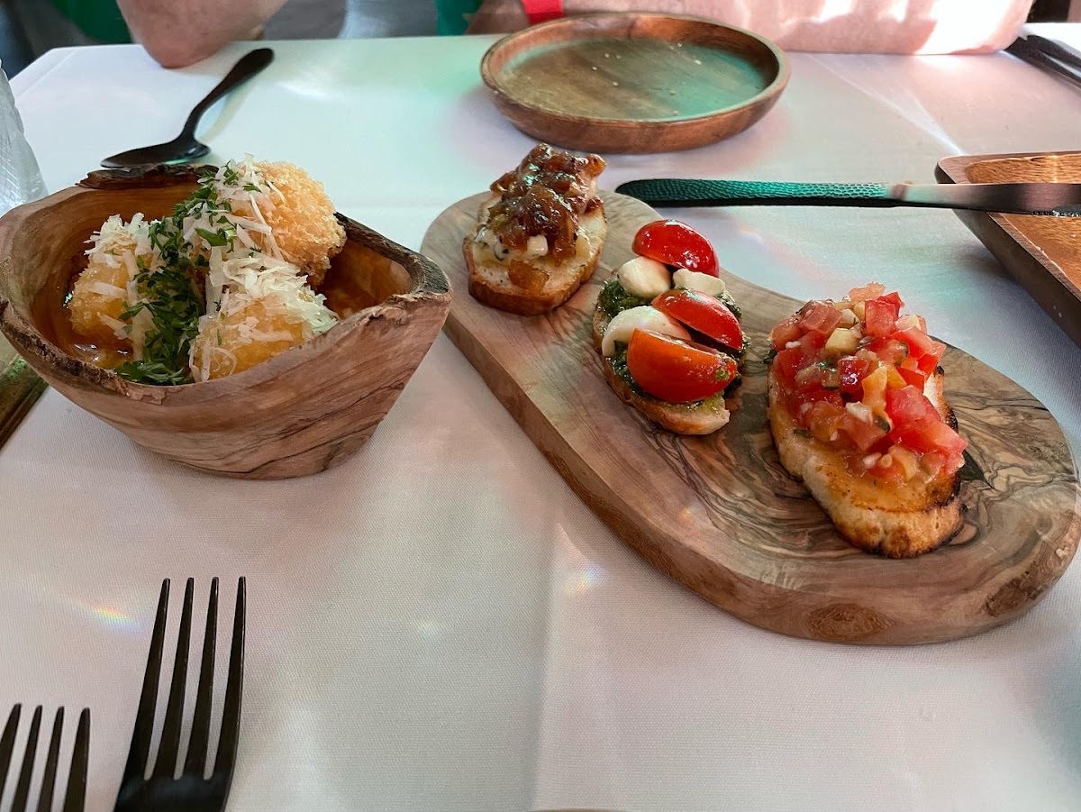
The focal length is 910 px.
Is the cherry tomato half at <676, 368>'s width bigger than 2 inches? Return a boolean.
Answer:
False
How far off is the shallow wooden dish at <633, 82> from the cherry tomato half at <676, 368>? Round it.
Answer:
Roughly 11 inches
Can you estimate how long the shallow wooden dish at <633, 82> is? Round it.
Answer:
Roughly 7 inches
